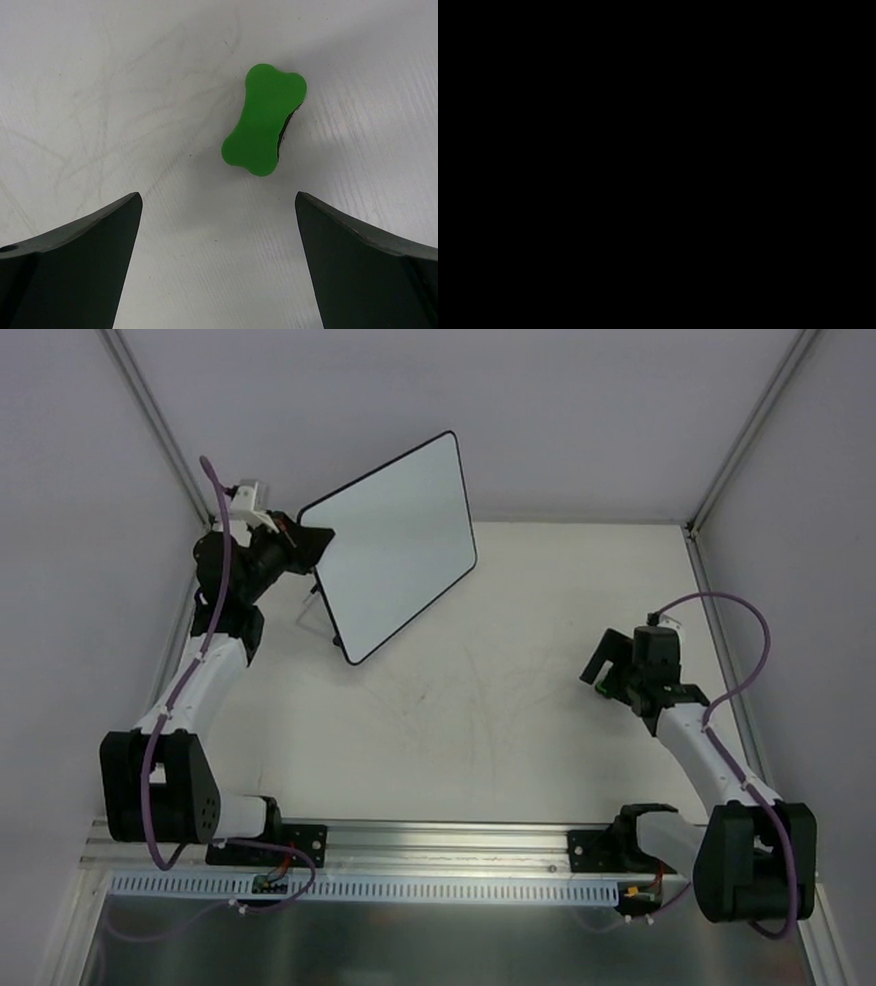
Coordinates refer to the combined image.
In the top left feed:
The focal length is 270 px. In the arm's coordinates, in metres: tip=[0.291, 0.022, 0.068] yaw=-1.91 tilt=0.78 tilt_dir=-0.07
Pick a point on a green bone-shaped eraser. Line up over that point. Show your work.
Green bone-shaped eraser: at (265, 118)
Where the gripper would land: (238, 179)
Error right in the image ≈ 0.021 m
Error up in the image ≈ 0.046 m
Image right, in the arm's axes = (cos(yaw), sin(yaw)) = (cos(-1.91), sin(-1.91)) = (-0.333, -0.943)
Image up, in the arm's axes = (-sin(yaw), cos(yaw)) = (0.943, -0.333)
Move = error right × image right + error up × image up = 0.021 × (-0.333, -0.943) + 0.046 × (0.943, -0.333) = (0.036, -0.035) m
Target = tip + move = (0.291, 0.022) + (0.036, -0.035) = (0.327, -0.013) m
Length of the move = √(0.036² + (-0.035)²) = 0.050 m
Lined up before moving (within 0.02 m)? 0.050 ≥ 0.02, so no
